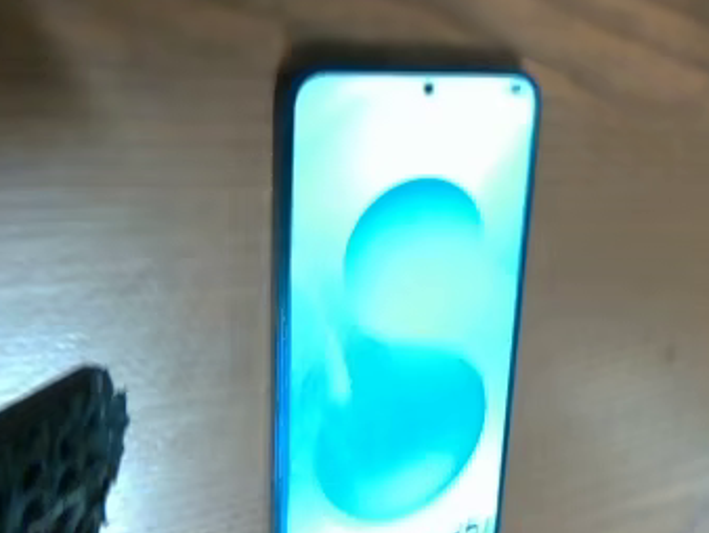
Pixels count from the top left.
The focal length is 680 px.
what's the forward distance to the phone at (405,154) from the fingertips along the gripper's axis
around 8.4 cm
